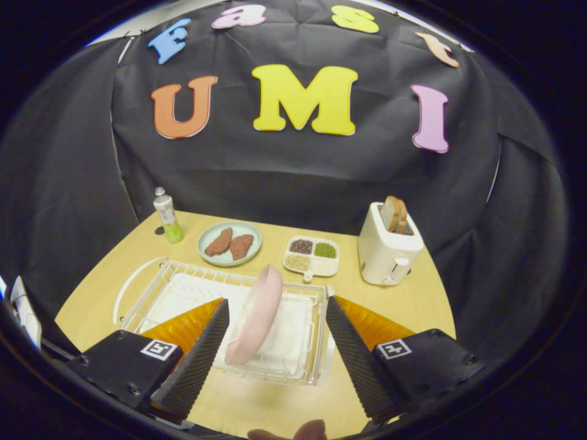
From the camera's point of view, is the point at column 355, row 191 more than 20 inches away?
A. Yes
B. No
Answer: A
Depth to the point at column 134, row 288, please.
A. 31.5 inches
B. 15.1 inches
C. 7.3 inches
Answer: B
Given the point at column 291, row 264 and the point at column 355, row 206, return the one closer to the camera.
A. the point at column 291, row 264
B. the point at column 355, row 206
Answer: A
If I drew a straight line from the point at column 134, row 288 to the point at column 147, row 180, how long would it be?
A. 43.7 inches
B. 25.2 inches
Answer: B
